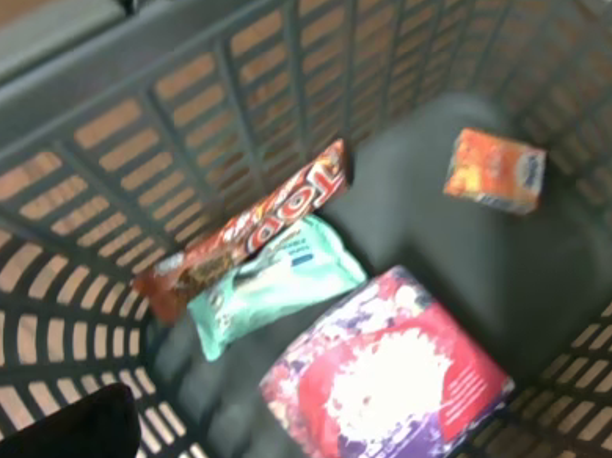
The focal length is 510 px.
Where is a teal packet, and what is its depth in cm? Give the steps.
Position in the image: (303, 270)
Edge pixels: (195, 321), (343, 245)
Size in the image = √((343 - 195)² + (321 - 245)²) = 166 px
Actual size ≈ 11.7 cm
Distance = focal length · actual size / size in the image = 510 · 11.7 / 166 = 35.9 cm
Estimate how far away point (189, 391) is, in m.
0.36
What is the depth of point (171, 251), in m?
0.32
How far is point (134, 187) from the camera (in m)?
0.24
